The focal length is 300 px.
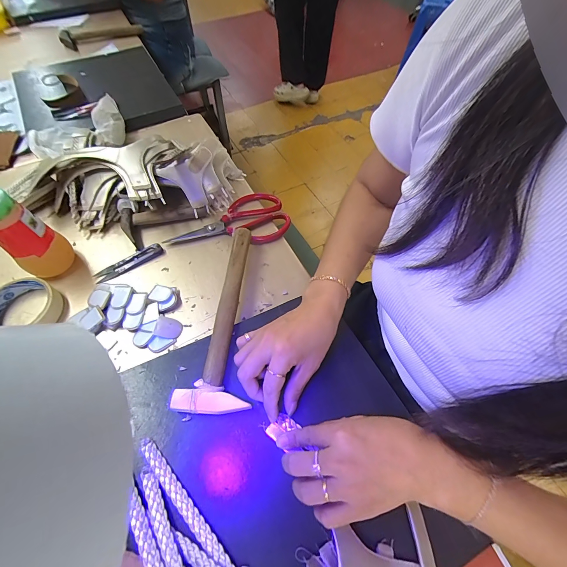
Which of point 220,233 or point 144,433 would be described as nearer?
point 144,433

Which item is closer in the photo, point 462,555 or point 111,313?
point 462,555

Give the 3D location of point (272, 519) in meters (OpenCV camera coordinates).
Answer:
(-0.011, 0.223, 0.278)

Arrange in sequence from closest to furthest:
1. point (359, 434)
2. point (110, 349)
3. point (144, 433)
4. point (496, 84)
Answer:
point (496, 84) < point (359, 434) < point (144, 433) < point (110, 349)

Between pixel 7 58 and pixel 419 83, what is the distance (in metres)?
1.03

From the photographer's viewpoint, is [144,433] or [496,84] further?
[144,433]

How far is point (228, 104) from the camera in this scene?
73.23 inches

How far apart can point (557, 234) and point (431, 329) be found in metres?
0.10

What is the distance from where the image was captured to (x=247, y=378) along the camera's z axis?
299 mm

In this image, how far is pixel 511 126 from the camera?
0.17m

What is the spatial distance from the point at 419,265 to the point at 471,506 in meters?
0.19

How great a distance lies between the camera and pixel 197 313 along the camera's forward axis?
1.327 ft

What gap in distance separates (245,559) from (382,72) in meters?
2.60

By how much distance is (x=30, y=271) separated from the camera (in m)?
0.40

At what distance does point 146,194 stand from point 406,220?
371 mm

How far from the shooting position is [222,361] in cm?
33.4

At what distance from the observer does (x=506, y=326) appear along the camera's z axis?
193mm

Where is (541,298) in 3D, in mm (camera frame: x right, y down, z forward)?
(153, 9, 177)

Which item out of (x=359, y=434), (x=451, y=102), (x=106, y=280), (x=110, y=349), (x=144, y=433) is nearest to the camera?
(x=451, y=102)

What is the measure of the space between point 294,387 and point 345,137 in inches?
68.12

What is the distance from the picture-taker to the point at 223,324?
1.163 feet

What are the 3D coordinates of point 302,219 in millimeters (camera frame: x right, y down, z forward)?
(94, -320, 1472)

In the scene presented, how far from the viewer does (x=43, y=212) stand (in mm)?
490
